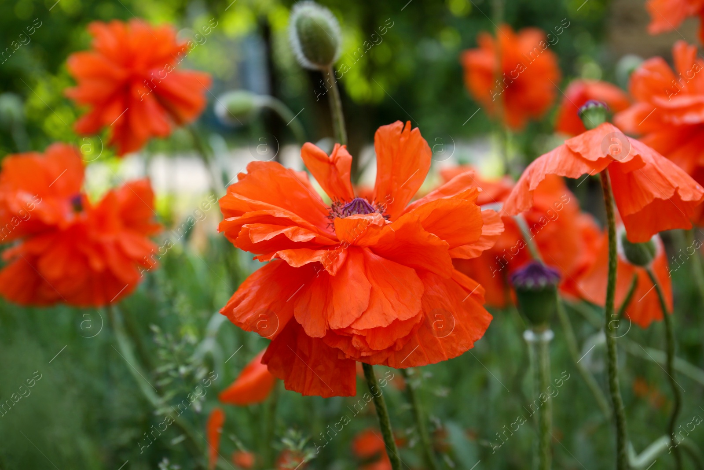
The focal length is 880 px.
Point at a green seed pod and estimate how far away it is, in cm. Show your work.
Pixel: (537, 292)
Edges: (532, 261), (541, 328)
Span in pixels = √((541 − 532)² + (328 − 261)²) = 68 px
Real span ≈ 2.7 cm
Depth = focal length × real span ÷ span in pixels = 880 × 2.7 ÷ 68 = 34.9 cm
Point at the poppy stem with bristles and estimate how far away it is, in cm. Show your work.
Pixel: (336, 109)
Edges: (329, 66), (342, 144)
Span in pixels = √((342 − 329)² + (144 − 66)²) = 79 px
Real span ≈ 3.1 cm
Depth = focal length × real span ÷ span in pixels = 880 × 3.1 ÷ 79 = 34.5 cm
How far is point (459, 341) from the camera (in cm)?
28.8
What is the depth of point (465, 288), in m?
0.304
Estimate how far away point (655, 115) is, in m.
0.393
